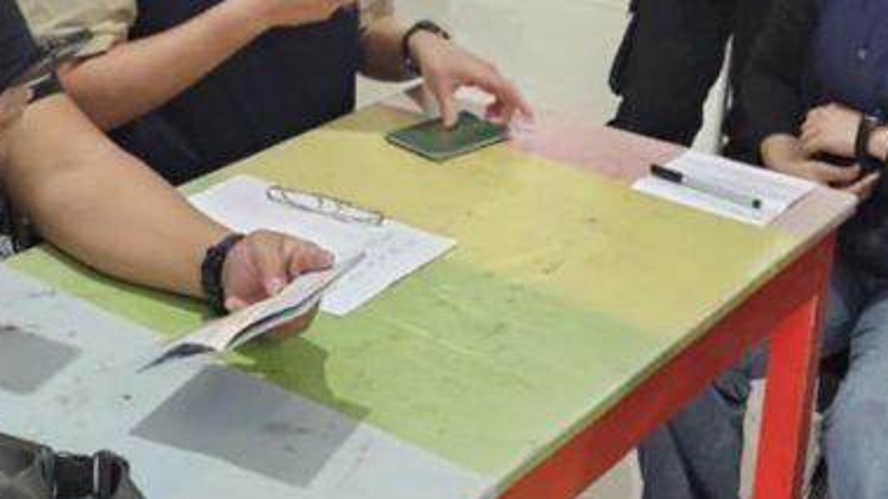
### The white paper document @ 329,233 is how far from the camera?
[A] 0.73 m
[B] 3.01 m
[C] 1.17 m
[D] 1.88 m
[D] 1.88 m

